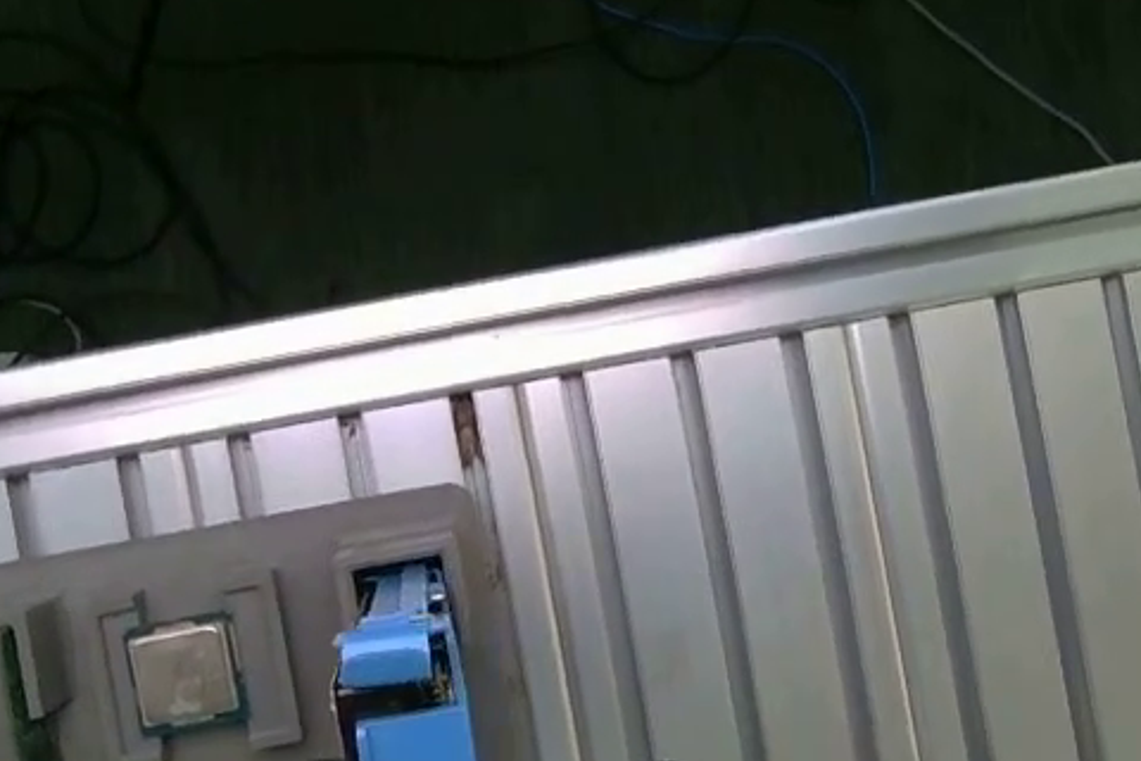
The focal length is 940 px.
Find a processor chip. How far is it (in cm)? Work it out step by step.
Location: (179, 659)
Edges: (175, 624), (193, 725)
Size in the image = sqrt((193 - 175)^2 + (725 - 624)^2) = 103 px
Physical size: about 3.4 cm
Depth = focal length * physical size / size in the image = 940 * 3.4 / 103 = 31.0 cm
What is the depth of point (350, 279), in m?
1.161
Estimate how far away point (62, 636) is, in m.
0.321
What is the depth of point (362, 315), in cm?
33.4
